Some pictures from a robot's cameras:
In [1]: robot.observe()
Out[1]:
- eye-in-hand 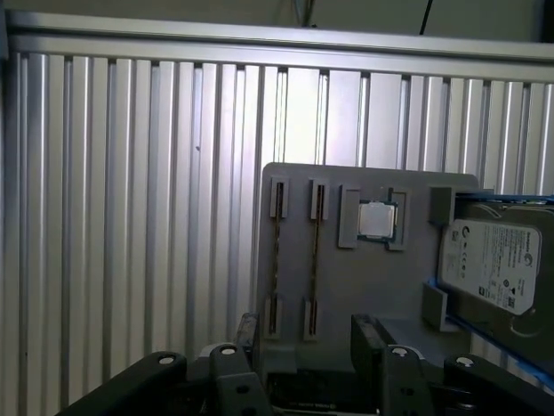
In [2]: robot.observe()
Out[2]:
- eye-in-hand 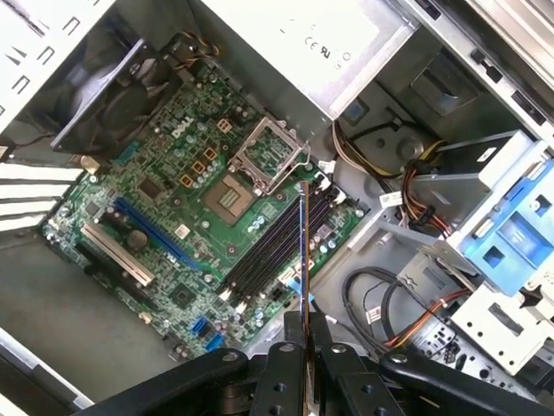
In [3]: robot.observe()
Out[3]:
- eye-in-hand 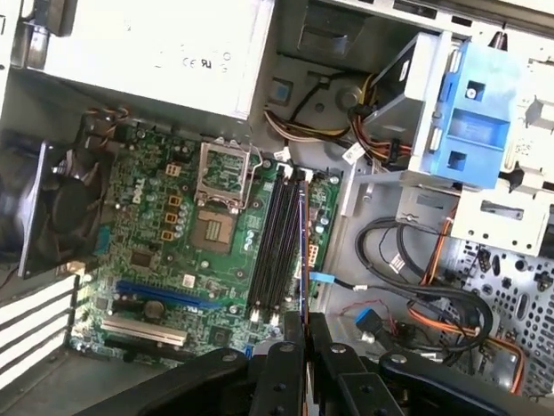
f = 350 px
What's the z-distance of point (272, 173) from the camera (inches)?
14.3
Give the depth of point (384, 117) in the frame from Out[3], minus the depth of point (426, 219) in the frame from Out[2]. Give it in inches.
-2.6
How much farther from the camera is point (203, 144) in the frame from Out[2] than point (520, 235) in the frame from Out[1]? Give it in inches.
5.2
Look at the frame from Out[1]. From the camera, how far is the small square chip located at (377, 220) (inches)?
12.7
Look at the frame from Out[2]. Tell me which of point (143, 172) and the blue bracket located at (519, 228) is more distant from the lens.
point (143, 172)
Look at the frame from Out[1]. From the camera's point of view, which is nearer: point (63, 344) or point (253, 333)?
point (253, 333)
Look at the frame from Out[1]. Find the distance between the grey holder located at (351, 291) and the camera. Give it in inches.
13.1
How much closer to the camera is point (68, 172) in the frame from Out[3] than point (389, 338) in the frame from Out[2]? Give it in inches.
4.1
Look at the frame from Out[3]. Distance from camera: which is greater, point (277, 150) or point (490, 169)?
point (277, 150)
